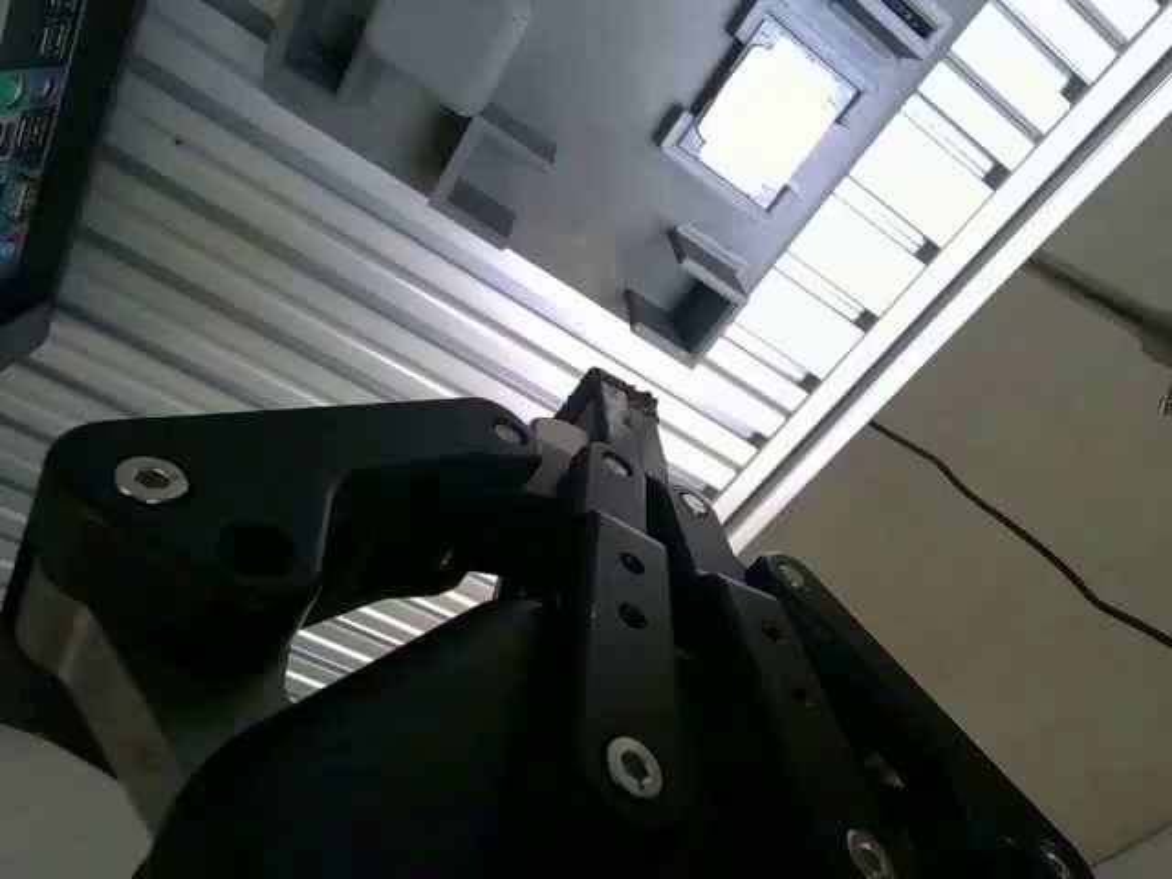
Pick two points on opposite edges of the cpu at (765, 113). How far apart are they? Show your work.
Actual span ≈ 4.4 cm
Edge pixels: (723, 81), (812, 150)
Span in pixels = √((812 − 723)² + (150 − 81)²) = 113 px
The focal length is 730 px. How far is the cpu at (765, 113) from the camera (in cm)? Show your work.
Distance = focal length × actual span / span in pixels = 730 × 4.4 / 113 = 28.4 cm
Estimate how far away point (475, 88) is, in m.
0.16
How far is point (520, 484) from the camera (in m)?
0.11
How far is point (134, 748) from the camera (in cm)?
6.5
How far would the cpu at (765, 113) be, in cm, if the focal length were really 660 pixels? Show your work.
Distance = focal length × actual span / span in pixels = 660 × 4.4 / 113 = 25.7 cm
